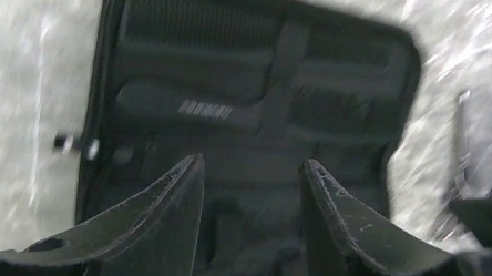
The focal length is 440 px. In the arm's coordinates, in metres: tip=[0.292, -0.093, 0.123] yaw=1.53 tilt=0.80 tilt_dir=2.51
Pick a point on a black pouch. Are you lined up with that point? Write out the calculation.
Black pouch: pixel (259, 81)
Spot straight below the gripper: (163, 106)
Error right in the image ≈ 0.058 m
Error up in the image ≈ 0.009 m
Image right, in the arm's axes = (cos(yaw), sin(yaw)) = (cos(1.53), sin(1.53)) = (0.041, 0.999)
Image up, in the arm's axes = (-sin(yaw), cos(yaw)) = (-0.999, 0.041)
Move = error right × image right + error up × image up = 0.058 × (0.041, 0.999) + 0.009 × (-0.999, 0.041) = (-0.007, 0.058) m
Goal = tip + move = (0.292, -0.093) + (-0.007, 0.058) = (0.285, -0.035) m
Length of the move = √((-0.007)² + 0.058²) = 0.058 m
Lined up (within 0.02 m)? 0.058 ≥ 0.02, so no
